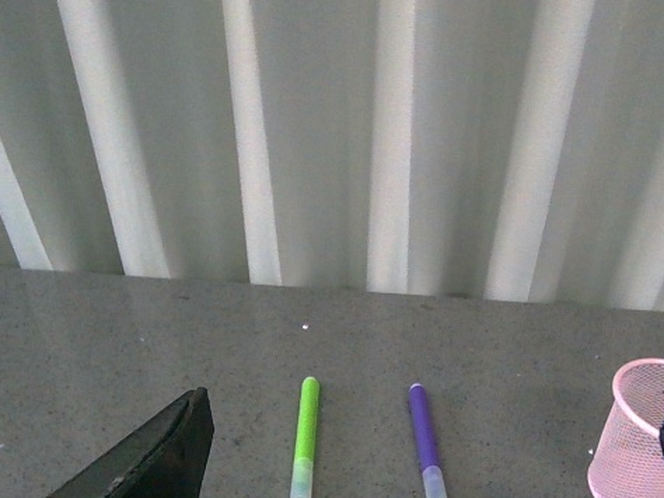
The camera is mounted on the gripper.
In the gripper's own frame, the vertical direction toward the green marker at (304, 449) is down.
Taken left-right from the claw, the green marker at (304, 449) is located 7 centimeters left.
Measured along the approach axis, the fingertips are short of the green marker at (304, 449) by 25 centimeters.
